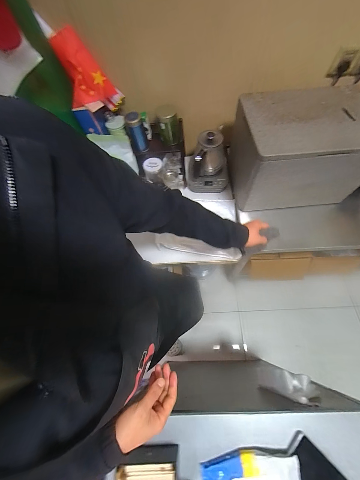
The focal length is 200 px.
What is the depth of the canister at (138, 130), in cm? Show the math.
Edge pixels: (130, 112), (142, 153)
True size ≈ 18.0 cm
Apparent size = √((142 - 130)² + (153 - 112)²) = 43 px
Depth = focal length × true size / apparent size = 200 × 18.0 / 43 = 83.7 cm
